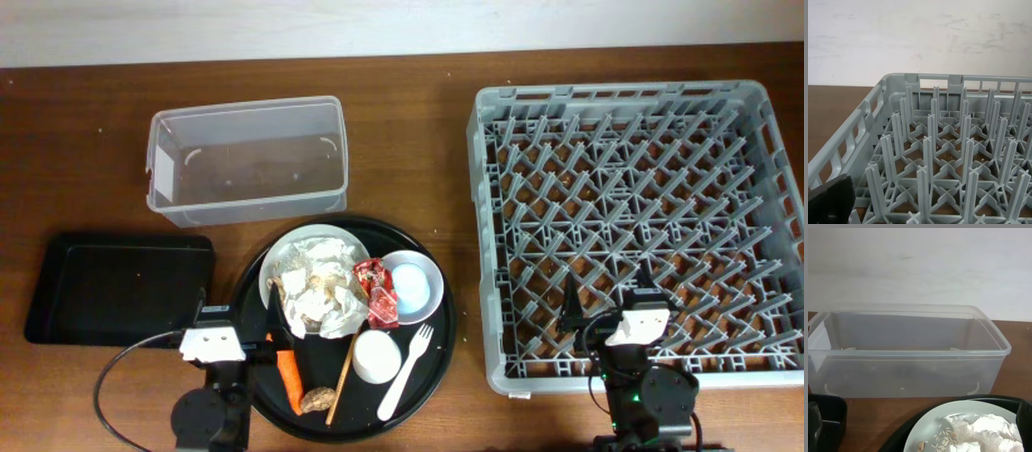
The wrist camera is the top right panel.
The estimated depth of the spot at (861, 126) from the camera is 30.2 centimetres.
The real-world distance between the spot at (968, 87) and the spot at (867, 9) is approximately 33.2 centimetres.
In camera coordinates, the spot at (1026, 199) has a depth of 23.2 centimetres.
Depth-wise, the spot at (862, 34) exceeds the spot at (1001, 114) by 17.1 centimetres.
